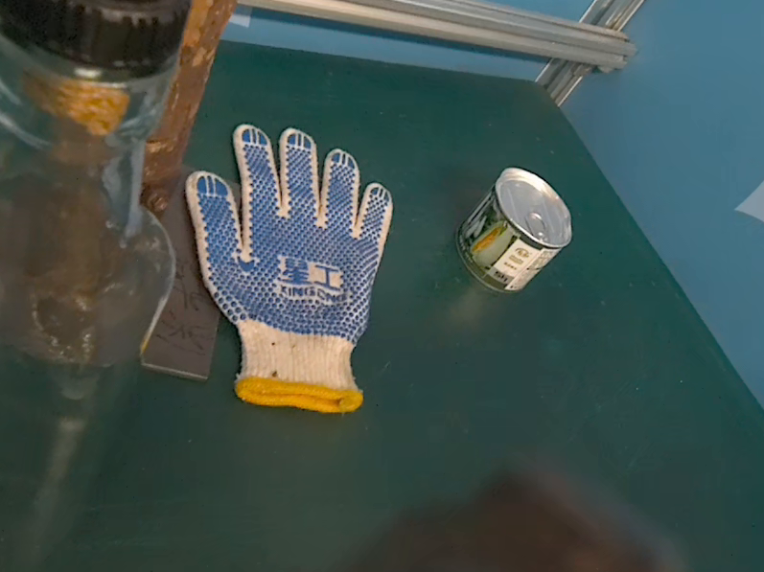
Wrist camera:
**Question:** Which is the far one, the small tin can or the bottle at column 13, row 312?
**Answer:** small tin can

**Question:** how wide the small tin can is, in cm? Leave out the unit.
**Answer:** 8.9

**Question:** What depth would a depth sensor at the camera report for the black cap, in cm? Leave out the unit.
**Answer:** 8.8

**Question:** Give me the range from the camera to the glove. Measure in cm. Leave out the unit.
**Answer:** 41.1

